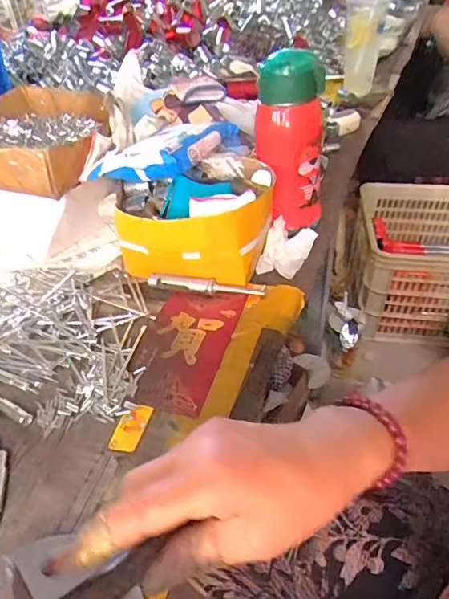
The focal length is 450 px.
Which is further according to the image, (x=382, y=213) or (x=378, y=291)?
(x=382, y=213)

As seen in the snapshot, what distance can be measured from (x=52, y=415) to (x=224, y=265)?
0.228 meters

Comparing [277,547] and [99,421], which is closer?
[277,547]

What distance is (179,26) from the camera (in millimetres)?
970

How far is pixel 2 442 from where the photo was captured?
15.26 inches

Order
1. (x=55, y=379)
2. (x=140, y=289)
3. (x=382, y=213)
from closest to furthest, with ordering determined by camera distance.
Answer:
(x=55, y=379), (x=140, y=289), (x=382, y=213)

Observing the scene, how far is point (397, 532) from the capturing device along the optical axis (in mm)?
429

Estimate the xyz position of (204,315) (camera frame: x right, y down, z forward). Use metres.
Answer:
(-0.021, 0.018, 0.483)

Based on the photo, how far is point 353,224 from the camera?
4.216 ft

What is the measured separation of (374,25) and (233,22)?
0.421 metres

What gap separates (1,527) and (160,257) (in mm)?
291

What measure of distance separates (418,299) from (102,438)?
0.944m

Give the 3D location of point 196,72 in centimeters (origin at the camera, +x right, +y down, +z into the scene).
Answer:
(-5.4, -44.3, 88.6)

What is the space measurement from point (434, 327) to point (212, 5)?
110.2 centimetres

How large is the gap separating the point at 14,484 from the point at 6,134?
1.484 feet

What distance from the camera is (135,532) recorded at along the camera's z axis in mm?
224

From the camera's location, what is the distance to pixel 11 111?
2.062 feet

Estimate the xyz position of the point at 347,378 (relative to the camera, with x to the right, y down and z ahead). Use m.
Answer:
(0.314, 0.202, 1.156)

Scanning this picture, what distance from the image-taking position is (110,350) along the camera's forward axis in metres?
0.455

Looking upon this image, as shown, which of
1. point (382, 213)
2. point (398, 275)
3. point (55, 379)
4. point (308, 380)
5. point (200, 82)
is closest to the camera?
point (55, 379)

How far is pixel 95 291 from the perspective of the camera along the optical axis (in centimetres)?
51.5

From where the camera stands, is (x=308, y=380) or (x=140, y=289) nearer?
(x=140, y=289)

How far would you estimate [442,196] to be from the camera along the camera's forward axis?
1.284 metres
